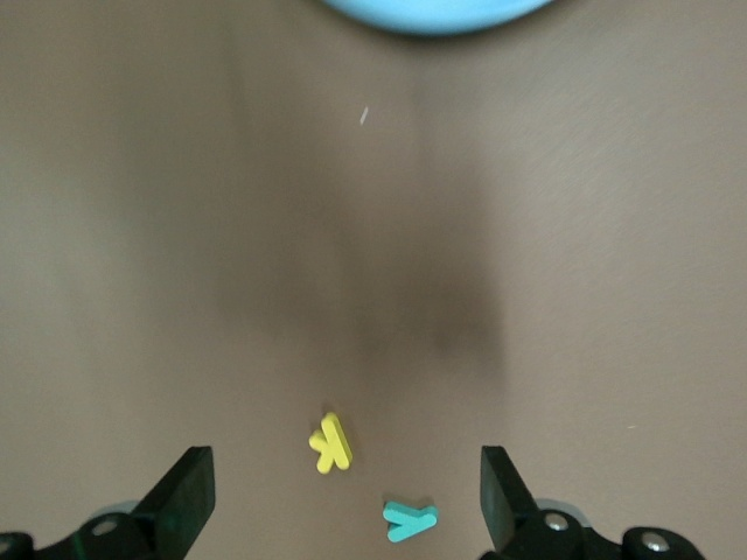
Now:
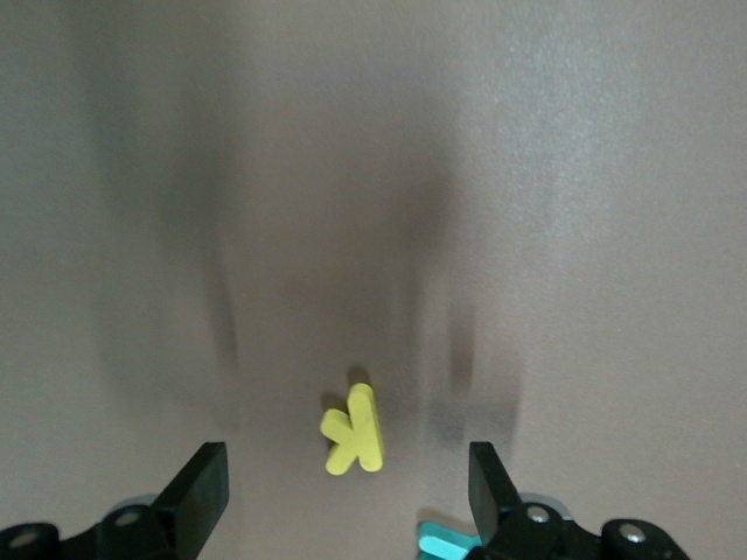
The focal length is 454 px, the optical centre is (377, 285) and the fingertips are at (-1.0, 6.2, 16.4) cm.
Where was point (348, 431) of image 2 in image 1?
[325, 443]
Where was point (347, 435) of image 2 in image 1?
[324, 447]
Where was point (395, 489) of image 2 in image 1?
[362, 480]
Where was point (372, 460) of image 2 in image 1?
[342, 462]
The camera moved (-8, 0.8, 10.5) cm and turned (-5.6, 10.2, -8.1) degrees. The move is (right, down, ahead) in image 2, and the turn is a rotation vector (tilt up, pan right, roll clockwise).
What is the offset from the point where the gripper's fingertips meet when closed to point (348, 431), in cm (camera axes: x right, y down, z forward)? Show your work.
Match in image 1: (325, 443)
Lens distortion: small
Without the rotation = (325, 443) rotated by (5.6, -10.2, 8.1) degrees = (224, 385)
Shift in x = 224 − 348 = -124 px
Pixels from centre = 224 − 377 = -153 px
Depth = (focal length × move right − pixels from centre × move ahead) ÷ shift = (454 × (-8) − (-153) × 10.5) ÷ (-124) = (-3632 − (-1606.5)) ÷ (-124) = -2025.5 ÷ (-124) = 16.3 cm
Right of the camera = (x − centre x) × depth ÷ focal length = (348 − 377) × 16.3 ÷ 454 = -1.0 cm
Down from the camera = (y − centre y) × depth ÷ focal length = (431 − 285) × 16.3 ÷ 454 = 5.2 cm
Offset = (right, down, depth) − fingertips = (-1.0, 5.2, 16.3) − (-1.0, 6.2, 16.4) = (0.0, -1.0, -0.1) cm
Would closing now pinch that exact spot? yes
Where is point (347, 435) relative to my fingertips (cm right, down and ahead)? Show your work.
Match in image 1: (324, 447)
Lens distortion: small
Without the rotation = (324, 447) rotated by (5.6, -10.2, 8.1) degrees = (223, 389)
Shift in x = 223 − 347 = -124 px
Pixels from centre = 223 − 377 = -154 px
Depth = (focal length × move right − pixels from centre × move ahead) ÷ shift = (454 × (-8) − (-154) × 10.5) ÷ (-124) = (-3632 − (-1617)) ÷ (-124) = -2015 ÷ (-124) = 16.2 cm
Right of the camera = (x − centre x) × depth ÷ focal length = (347 − 377) × 16.2 ÷ 454 = -1.1 cm
Down from the camera = (y − centre y) × depth ÷ focal length = (435 − 285) × 16.2 ÷ 454 = 5.4 cm
Offset = (right, down, depth) − fingertips = (-1.1, 5.4, 16.2) − (-1.0, 6.2, 16.4) = (-0.1, -0.8, -0.2) cm
Would closing now pinch that exact spot? yes
